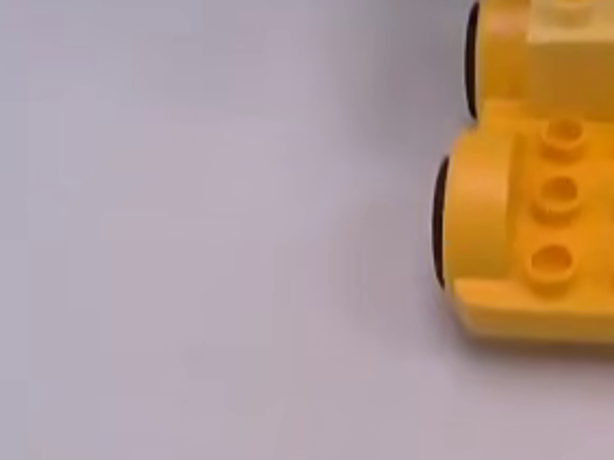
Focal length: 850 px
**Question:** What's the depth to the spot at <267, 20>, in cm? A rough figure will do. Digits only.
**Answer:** 25

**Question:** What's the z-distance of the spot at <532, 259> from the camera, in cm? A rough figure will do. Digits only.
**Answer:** 15

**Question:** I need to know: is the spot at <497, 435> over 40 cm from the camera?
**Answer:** No

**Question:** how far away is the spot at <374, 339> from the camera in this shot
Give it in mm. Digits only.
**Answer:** 171

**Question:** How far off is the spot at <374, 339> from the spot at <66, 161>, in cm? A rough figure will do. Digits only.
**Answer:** 10

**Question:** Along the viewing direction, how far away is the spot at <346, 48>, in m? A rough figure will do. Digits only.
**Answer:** 0.23

